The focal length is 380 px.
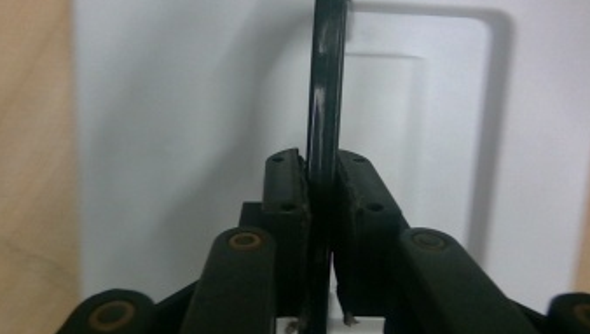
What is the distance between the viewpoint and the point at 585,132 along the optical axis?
0.430ft

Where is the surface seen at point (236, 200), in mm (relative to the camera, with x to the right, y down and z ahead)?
(-23, 13, 149)

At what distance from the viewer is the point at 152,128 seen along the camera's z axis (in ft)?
0.461

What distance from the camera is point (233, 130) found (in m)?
0.144

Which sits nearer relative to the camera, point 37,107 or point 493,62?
point 493,62

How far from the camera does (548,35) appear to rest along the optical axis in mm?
127

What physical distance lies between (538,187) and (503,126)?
0.082 feet

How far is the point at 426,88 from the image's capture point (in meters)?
0.130

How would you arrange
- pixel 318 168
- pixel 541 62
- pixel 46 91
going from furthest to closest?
pixel 46 91 > pixel 541 62 > pixel 318 168

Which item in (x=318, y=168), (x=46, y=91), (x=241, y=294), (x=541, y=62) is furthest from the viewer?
(x=46, y=91)

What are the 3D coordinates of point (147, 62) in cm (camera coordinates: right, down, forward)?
(-5.4, -3.8, 13.6)

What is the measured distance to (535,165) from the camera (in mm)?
133

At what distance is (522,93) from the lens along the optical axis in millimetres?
130

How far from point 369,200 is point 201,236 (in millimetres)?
89

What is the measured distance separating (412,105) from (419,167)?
2.1 cm

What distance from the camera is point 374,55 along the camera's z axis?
0.418 feet

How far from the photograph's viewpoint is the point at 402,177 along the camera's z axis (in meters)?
0.133

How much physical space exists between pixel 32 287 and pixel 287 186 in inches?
5.59

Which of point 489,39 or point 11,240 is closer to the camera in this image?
point 489,39

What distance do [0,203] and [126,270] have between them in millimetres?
63

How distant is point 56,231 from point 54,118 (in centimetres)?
4.8

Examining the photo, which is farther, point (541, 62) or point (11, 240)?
point (11, 240)

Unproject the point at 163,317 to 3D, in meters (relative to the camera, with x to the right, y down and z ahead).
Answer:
(-0.022, 0.025, 0.062)
